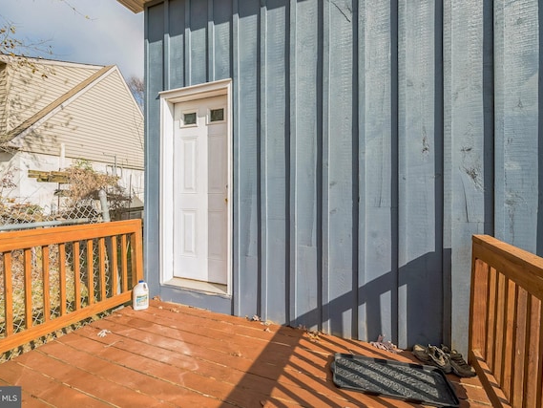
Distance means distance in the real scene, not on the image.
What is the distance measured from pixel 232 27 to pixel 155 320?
9.40ft

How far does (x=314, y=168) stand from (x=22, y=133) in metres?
7.72

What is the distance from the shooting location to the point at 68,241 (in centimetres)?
222

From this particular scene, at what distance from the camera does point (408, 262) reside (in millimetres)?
2115

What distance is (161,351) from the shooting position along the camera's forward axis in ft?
6.62

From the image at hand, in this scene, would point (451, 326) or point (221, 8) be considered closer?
point (451, 326)

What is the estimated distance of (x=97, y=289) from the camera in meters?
3.88

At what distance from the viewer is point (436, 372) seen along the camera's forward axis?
6.05ft

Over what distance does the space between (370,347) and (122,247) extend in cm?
250

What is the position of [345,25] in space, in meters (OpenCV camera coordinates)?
(0.60, -1.45, 2.27)

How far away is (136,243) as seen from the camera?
2.89m

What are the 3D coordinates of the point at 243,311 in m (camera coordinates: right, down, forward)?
(-0.27, 1.02, 2.61)

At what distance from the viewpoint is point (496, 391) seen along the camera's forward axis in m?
1.48

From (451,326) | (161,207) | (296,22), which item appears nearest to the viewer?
(451,326)

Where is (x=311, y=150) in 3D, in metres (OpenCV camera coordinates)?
(0.34, -0.46, 2.38)

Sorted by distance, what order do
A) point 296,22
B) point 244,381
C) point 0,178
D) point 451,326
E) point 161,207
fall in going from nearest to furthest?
1. point 244,381
2. point 451,326
3. point 296,22
4. point 161,207
5. point 0,178

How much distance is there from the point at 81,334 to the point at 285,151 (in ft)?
7.65

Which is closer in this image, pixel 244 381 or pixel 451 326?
pixel 244 381

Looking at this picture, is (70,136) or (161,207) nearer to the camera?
(161,207)

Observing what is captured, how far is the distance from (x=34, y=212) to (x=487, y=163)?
6.77 meters

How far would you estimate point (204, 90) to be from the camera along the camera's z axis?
278 cm

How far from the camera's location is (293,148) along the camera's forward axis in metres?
2.41

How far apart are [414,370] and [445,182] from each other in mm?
1298
